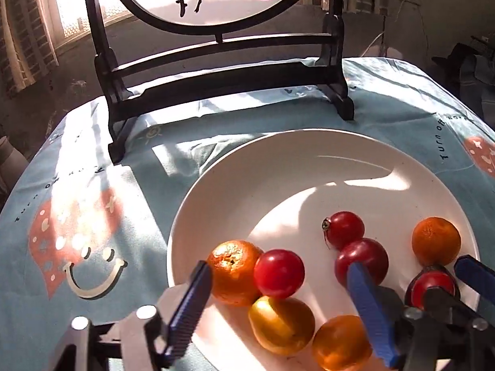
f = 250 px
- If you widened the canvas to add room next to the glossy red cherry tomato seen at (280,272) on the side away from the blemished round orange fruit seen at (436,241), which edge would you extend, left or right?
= left
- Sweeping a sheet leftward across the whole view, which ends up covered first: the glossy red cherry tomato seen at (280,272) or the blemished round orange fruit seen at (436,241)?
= the blemished round orange fruit
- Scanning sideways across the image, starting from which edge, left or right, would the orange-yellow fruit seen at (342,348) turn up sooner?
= right
